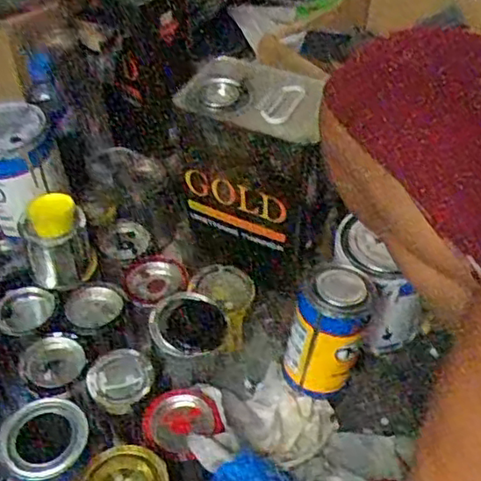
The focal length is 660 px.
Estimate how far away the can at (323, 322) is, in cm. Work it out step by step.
Edges: (348, 267), (307, 395)
Actual size ≈ 13.7 cm
Size in pixels = sqrt((348 - 307)^2 + (395 - 267)^2) = 134 px
Distance = focal length * actual size / size in pixels = 660 * 13.7 / 134 = 67.5 cm
